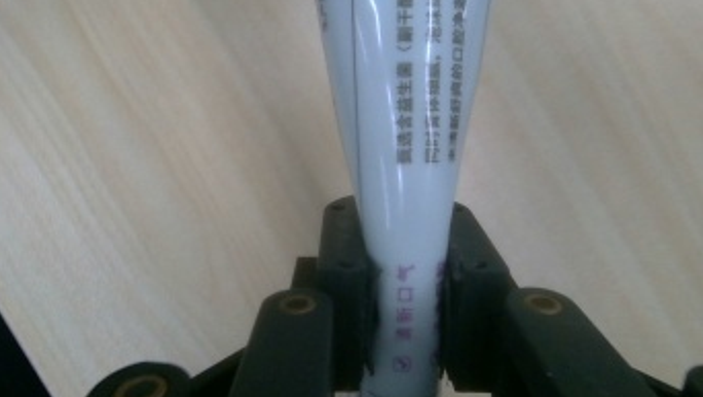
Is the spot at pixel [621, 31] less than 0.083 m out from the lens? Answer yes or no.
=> No.
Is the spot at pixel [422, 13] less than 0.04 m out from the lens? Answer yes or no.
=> No.
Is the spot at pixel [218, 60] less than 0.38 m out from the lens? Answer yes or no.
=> Yes.
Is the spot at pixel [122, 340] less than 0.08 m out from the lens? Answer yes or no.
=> No.
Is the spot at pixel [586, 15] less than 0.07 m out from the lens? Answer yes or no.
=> No.
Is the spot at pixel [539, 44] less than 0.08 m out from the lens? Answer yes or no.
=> No.
